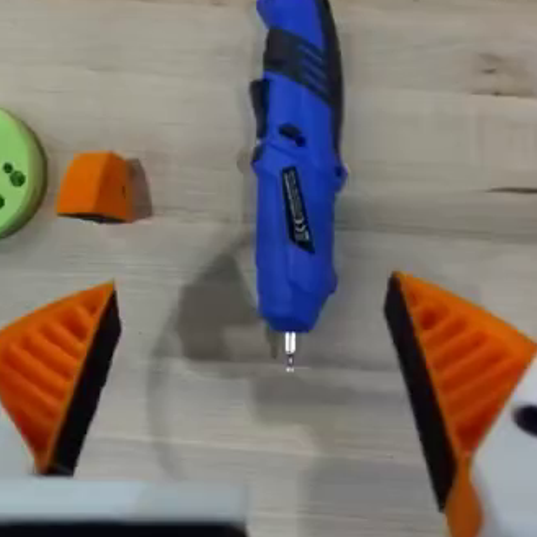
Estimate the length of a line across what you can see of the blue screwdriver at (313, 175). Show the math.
Real size ≈ 5.5 cm
Opposite edges: (255, 177), (345, 175)
Apparent size = sqrt((345 - 255)^2 + (177 - 175)^2) = 90 px
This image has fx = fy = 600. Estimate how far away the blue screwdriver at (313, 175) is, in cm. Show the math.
Depth = focal length * real size / apparent size = 600 * 5.5 / 90 = 36.7 cm
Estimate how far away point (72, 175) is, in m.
0.318
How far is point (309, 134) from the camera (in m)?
0.343
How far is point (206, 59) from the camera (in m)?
0.384
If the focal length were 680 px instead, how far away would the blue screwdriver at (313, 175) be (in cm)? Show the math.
Depth = focal length * real size / apparent size = 680 * 5.5 / 90 = 41.6 cm
